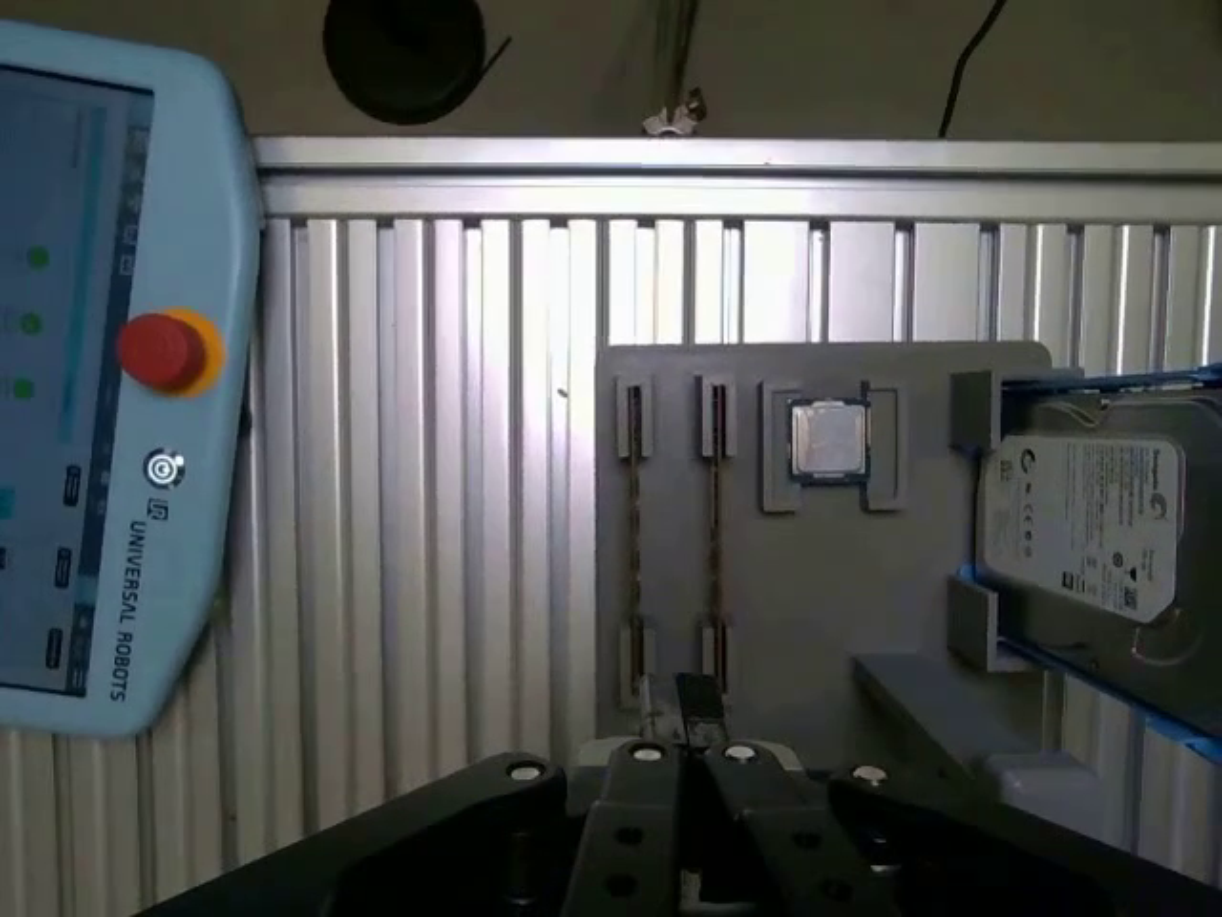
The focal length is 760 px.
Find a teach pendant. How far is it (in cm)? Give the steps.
Position in the image: (96, 381)
Opposite edges: (130, 42), (130, 734)
Size in the image = 734 - 42 = 692 px
Actual size ≈ 29.0 cm
Distance from the camera = focal length · actual size / size in the image = 760 · 29.0 / 692 = 31.8 cm
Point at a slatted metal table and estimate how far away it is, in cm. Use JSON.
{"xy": [440, 480], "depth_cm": 35.0}
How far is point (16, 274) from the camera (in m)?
0.314
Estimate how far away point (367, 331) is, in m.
0.345
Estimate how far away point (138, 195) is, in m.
0.310
